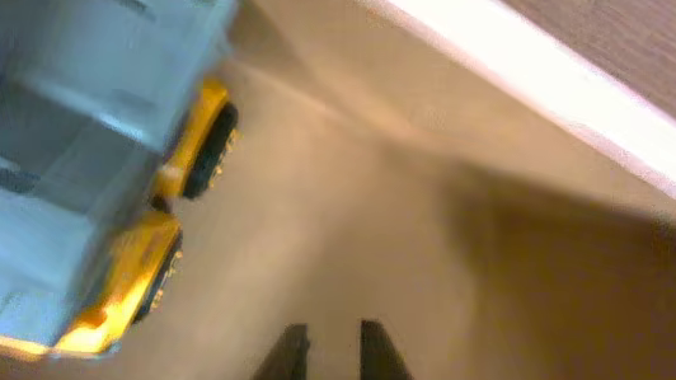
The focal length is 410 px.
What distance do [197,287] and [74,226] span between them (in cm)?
8.7

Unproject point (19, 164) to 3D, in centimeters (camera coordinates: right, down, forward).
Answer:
(-5.6, -0.4, 6.9)

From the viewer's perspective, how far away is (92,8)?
0.259ft

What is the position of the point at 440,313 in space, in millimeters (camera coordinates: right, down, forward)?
(42, 51, 172)

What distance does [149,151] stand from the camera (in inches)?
3.18

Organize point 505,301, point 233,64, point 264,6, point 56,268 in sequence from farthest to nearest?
1. point 505,301
2. point 233,64
3. point 264,6
4. point 56,268

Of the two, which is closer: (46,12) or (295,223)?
(46,12)

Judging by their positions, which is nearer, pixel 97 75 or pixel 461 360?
pixel 97 75

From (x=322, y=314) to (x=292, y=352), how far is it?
0.286ft

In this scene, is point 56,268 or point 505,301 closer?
point 56,268

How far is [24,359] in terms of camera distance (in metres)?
0.137

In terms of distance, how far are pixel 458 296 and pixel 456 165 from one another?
0.055m

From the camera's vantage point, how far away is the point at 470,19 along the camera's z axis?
65 millimetres

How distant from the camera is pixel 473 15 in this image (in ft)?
0.214

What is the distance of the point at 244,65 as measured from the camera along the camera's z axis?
14.4cm

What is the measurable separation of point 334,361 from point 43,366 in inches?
4.14

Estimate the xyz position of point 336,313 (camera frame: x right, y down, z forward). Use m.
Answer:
(-0.001, 0.049, 0.162)

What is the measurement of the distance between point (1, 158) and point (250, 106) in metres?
0.088

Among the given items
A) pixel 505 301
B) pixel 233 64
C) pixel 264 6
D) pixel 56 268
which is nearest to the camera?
pixel 56 268

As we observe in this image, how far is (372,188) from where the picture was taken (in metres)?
0.161

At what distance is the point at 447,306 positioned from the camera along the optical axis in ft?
0.565

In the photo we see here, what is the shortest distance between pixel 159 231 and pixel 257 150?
53mm

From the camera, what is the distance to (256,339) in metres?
0.156
